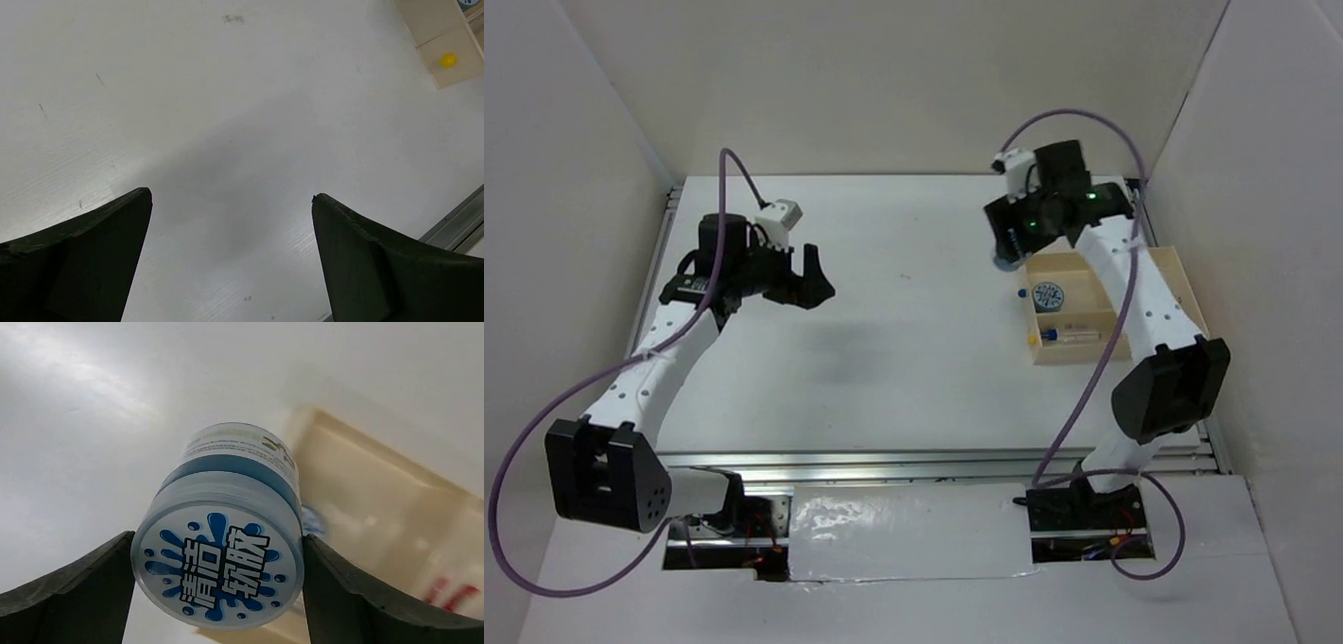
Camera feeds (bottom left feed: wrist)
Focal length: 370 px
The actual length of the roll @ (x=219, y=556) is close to 84 millimeters.
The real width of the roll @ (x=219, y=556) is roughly 56 millimeters.
